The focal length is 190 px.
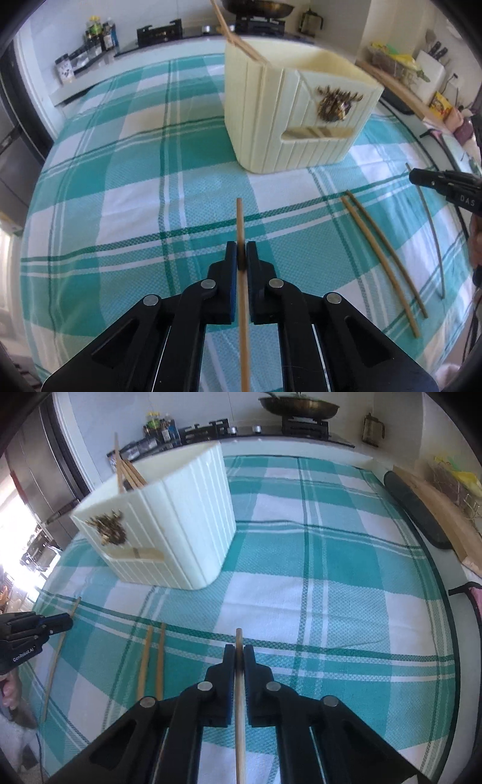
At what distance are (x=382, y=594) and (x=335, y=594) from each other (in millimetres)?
63

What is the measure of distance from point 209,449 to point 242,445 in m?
0.41

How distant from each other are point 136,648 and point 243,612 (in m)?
0.12

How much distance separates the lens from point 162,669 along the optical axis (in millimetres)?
156

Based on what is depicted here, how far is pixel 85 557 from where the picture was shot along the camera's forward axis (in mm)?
290

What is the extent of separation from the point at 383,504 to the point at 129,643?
488mm

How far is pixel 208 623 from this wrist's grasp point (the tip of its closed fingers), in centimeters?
5.7

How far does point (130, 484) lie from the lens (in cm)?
17.9

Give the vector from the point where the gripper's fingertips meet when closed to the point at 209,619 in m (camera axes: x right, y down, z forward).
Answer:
(-0.029, -0.018, 0.050)

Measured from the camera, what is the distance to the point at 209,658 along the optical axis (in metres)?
0.16

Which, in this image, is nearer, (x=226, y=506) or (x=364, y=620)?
(x=364, y=620)

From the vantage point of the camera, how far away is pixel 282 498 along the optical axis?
0.28 metres

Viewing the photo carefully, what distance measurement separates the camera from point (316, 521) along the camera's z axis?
234 millimetres

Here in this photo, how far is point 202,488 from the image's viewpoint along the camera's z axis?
0.13 m

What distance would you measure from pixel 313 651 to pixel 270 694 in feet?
0.32

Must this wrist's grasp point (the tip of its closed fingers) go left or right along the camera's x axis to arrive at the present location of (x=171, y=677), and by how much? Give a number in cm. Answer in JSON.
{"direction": "left", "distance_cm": 6.2}

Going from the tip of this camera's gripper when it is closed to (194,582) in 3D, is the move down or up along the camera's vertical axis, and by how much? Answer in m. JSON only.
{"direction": "up", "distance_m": 0.055}

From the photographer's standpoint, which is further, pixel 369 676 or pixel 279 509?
pixel 279 509

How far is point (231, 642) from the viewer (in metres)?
0.16

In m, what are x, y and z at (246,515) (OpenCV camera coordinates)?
(0.013, -0.129, 0.260)

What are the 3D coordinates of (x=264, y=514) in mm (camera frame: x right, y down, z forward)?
(40, -129, 254)

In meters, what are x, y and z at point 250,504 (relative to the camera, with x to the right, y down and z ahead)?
(0.020, -0.158, 0.275)

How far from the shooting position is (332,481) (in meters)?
0.30

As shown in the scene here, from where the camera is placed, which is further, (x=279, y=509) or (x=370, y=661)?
(x=279, y=509)

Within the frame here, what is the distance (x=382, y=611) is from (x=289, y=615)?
0.11 meters

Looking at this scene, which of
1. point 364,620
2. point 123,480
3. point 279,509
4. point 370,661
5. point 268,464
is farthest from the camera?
point 268,464

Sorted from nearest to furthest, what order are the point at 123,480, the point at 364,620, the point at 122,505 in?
the point at 122,505 < the point at 364,620 < the point at 123,480
